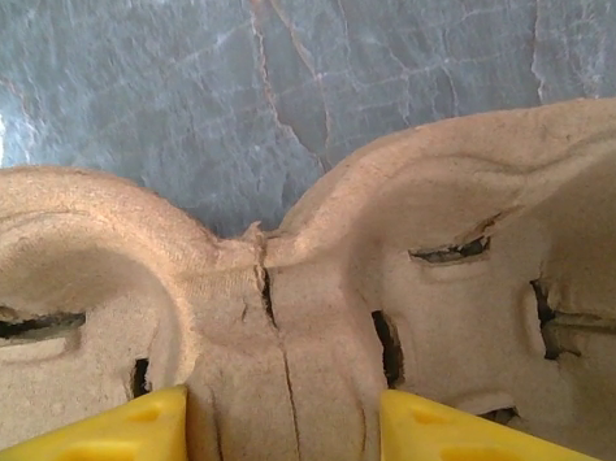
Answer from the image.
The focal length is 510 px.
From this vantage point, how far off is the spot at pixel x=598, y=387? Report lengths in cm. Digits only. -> 13.6
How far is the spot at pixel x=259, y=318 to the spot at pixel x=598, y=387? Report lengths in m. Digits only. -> 0.101
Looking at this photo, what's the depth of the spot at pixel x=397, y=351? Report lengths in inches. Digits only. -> 5.2
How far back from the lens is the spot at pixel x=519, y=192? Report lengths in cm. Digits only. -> 10.7
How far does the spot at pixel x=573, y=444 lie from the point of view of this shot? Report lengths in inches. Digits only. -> 5.4
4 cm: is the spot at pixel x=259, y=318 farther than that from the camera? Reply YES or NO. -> YES
